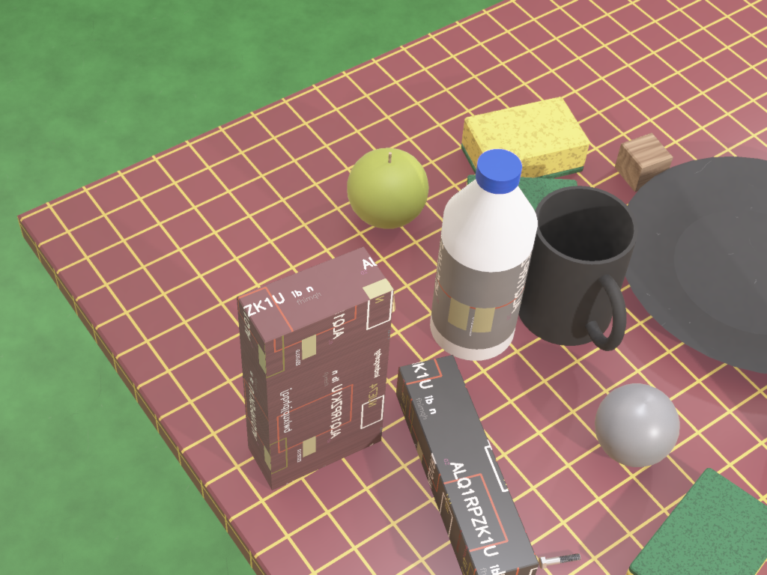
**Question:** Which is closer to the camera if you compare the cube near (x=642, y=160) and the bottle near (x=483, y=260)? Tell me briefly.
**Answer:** The bottle.

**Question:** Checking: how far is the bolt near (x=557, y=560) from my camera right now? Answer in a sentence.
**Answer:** I'd estimate 85.2 cm.

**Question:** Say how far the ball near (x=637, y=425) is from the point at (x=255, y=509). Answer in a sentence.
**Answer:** I'd say 27.2 cm.

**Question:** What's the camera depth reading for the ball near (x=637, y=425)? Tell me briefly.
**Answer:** About 86.5 cm.

